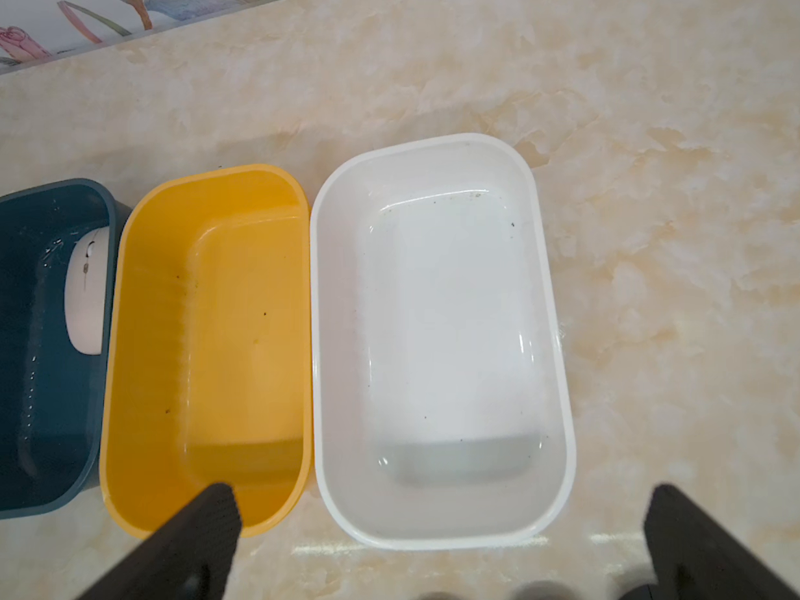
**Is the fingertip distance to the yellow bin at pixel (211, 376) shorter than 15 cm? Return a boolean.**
false

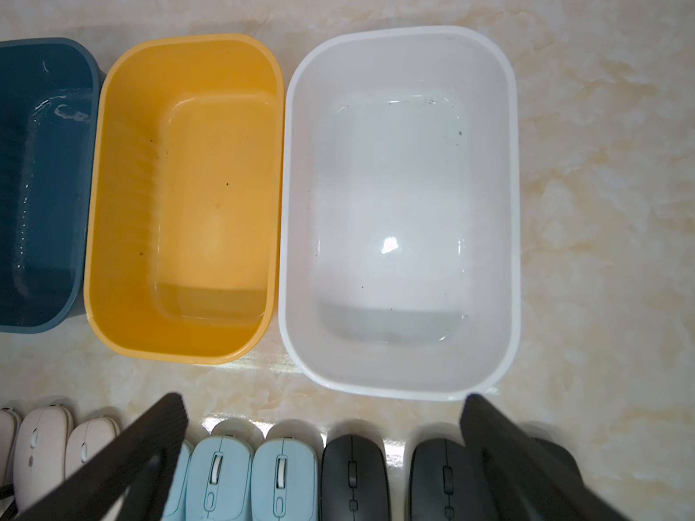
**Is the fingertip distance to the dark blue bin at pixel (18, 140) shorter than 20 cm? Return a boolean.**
false

